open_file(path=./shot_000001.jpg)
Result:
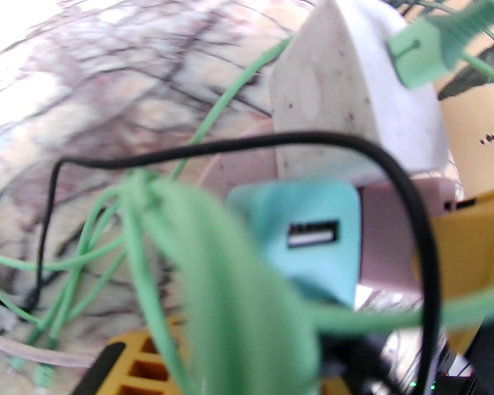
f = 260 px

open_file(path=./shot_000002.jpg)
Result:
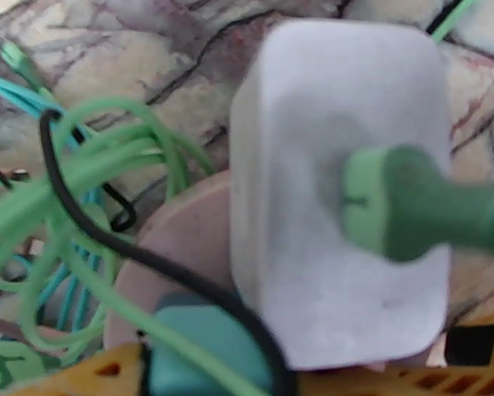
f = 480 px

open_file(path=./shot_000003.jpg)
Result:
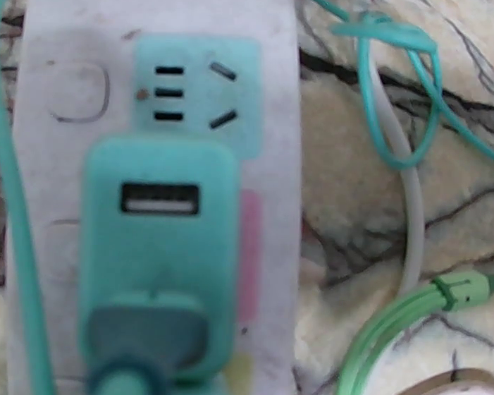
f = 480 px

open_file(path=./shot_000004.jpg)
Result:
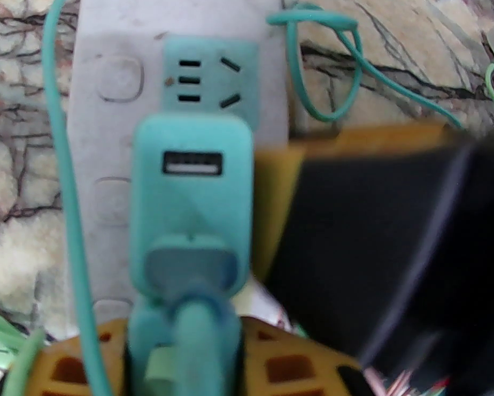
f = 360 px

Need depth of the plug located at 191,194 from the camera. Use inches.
Its depth is about 3.0 inches.
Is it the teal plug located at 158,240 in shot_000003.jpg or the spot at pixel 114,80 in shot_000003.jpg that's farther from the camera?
The spot at pixel 114,80 in shot_000003.jpg, I'd say.
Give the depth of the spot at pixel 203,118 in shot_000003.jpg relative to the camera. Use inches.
It's roughly 4.7 inches from the lens.
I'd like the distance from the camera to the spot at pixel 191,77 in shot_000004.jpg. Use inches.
About 4.5 inches from the camera.
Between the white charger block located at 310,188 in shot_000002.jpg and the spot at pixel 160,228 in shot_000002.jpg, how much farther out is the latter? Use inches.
Depth difference is 2.4 inches.
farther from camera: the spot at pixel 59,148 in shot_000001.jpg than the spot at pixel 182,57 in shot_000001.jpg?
no
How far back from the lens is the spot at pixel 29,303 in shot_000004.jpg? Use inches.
Roughly 5.2 inches.
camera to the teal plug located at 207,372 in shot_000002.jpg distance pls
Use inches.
3.0 inches or so.
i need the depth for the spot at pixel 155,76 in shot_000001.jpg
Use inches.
About 5.5 inches from the camera.
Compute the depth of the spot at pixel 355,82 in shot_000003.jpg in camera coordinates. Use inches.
Roughly 6.4 inches from the viewpoint.
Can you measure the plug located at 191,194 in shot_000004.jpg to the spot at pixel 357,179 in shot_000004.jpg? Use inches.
1.4 inches
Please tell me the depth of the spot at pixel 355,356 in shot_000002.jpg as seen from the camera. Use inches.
About 3.2 inches.
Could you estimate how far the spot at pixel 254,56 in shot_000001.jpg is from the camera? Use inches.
Depth: 6.7 inches.
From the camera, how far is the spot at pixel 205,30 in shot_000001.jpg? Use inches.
Maybe 6.4 inches.
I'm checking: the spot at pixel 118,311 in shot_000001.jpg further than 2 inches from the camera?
yes
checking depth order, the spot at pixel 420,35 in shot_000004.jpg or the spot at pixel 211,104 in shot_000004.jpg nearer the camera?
Closer: the spot at pixel 211,104 in shot_000004.jpg
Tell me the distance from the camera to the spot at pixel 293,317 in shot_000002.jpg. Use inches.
3.1 inches from the camera.
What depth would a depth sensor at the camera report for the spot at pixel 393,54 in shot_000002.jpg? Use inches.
Roughly 3.1 inches.
